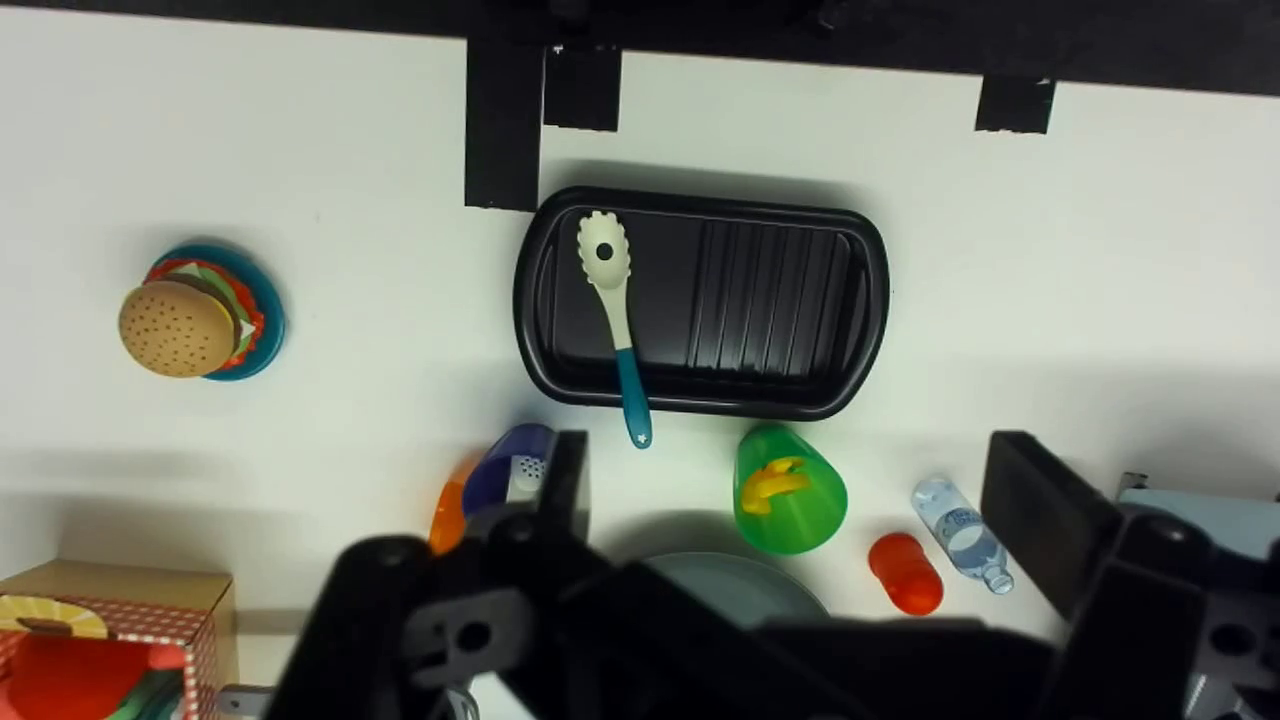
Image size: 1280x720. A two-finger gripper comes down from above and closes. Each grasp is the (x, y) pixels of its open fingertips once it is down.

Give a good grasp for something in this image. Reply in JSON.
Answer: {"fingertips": [[692, 415], [693, 369]]}

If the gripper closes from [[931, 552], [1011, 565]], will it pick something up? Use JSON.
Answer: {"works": true}

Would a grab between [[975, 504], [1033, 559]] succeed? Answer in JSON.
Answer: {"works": false, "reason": "misses"}

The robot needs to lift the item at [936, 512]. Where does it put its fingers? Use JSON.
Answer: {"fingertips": [[940, 571], [995, 535]]}

